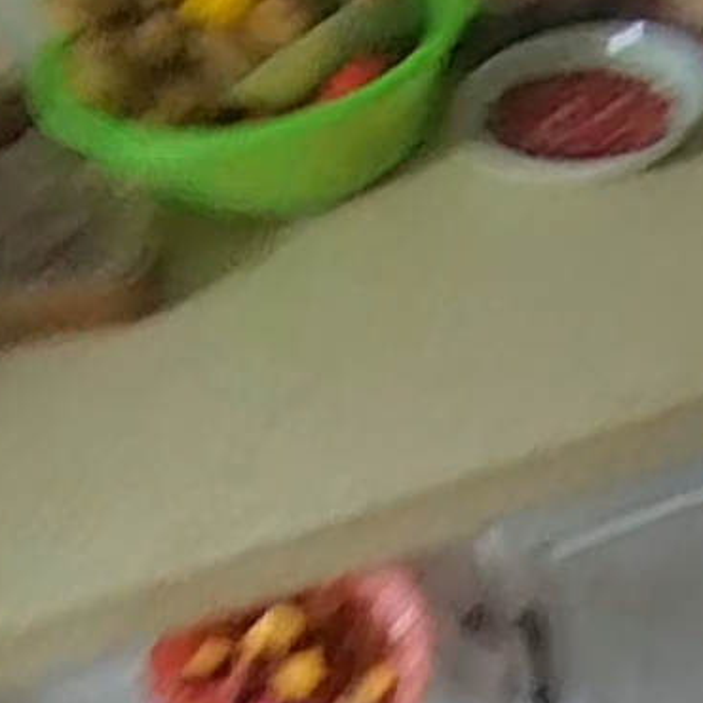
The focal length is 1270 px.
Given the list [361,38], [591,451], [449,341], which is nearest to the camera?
[591,451]

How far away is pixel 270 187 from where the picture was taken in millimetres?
964

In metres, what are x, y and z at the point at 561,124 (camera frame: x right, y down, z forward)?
(0.174, -0.188, 1.063)

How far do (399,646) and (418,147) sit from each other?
1.206 ft

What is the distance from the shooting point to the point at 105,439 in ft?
3.034

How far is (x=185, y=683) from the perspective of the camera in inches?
32.73

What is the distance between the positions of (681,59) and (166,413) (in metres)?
0.512

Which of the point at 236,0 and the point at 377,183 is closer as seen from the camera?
the point at 377,183

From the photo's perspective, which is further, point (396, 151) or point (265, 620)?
point (396, 151)

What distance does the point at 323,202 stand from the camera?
37.94 inches

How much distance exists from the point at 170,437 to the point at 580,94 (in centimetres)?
44.5

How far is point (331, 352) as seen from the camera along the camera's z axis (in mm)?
920

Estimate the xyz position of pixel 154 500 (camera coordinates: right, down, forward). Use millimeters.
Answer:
(-136, 104, 883)

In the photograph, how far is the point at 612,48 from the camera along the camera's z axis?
105.2cm

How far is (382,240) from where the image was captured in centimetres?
94.9

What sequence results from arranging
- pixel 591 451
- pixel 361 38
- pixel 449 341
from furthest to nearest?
1. pixel 361 38
2. pixel 449 341
3. pixel 591 451

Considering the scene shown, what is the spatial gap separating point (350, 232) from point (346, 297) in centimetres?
5.2

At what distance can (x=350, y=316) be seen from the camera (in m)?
0.925

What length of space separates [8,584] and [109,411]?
0.143 meters

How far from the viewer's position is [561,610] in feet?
3.086

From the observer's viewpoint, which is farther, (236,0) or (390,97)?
(236,0)

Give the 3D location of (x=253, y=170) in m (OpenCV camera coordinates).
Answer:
(-0.072, -0.134, 0.955)

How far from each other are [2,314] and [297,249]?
22.2 centimetres
